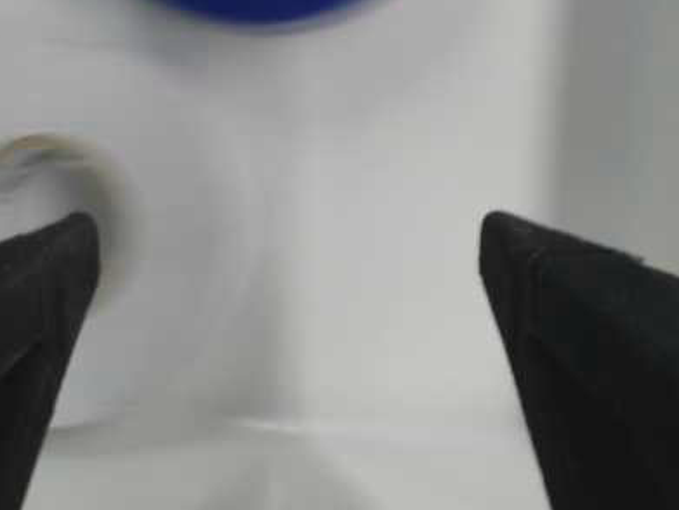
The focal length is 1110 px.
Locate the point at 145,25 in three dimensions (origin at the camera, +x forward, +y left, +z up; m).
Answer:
(0.216, 0.039, 0.046)

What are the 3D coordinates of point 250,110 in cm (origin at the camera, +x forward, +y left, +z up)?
(21.6, 1.7, 2.9)

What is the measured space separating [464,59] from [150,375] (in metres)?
0.086

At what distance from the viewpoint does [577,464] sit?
5.32 inches

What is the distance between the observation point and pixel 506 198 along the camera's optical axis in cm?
21.3

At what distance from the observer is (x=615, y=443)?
13.5cm

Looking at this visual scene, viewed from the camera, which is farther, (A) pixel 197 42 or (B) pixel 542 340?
(A) pixel 197 42

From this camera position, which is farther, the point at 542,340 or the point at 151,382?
the point at 151,382

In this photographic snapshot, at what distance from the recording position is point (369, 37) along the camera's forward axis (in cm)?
21.2

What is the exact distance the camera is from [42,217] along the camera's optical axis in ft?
0.696

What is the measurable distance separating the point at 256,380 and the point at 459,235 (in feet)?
0.163

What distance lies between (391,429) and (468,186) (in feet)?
0.163

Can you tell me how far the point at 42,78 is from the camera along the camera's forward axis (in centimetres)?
20.5

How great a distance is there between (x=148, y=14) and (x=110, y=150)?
0.030 metres

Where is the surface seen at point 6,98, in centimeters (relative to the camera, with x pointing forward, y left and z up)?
(20.3, 6.3, 2.9)

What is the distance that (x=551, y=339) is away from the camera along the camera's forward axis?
136mm

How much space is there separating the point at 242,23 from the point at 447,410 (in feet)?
0.277

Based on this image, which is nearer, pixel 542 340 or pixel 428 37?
pixel 542 340

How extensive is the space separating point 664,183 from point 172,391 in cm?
10.3

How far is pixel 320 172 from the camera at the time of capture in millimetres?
216

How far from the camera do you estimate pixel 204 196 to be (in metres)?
0.214
